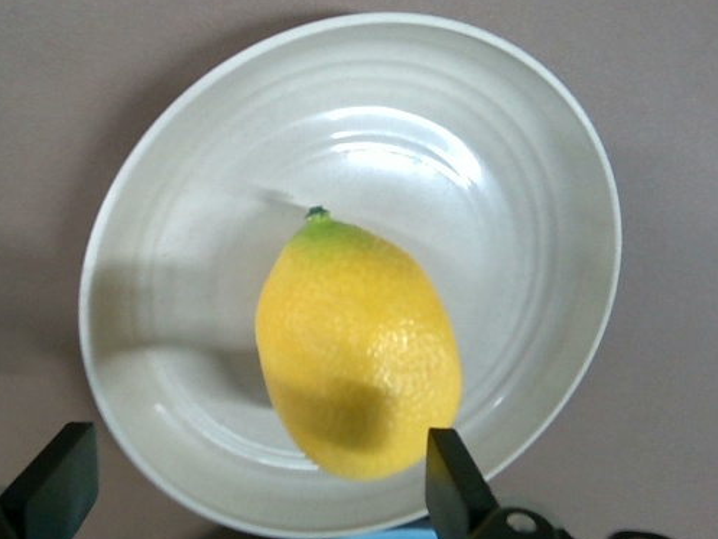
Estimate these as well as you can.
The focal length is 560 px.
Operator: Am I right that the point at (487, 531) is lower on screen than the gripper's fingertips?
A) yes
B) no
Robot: A)
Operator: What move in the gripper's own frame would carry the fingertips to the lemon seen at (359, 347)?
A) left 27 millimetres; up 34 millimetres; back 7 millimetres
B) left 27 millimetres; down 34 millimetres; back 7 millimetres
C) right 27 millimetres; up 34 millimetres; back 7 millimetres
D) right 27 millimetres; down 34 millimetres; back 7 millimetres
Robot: C)
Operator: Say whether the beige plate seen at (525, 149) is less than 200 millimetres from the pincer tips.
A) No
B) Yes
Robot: B)
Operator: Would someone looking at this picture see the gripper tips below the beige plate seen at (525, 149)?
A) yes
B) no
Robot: A)
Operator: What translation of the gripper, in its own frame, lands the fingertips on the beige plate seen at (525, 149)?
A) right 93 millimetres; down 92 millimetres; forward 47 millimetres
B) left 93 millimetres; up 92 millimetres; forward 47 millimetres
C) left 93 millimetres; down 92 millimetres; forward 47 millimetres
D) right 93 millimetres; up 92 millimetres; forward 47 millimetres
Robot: D)
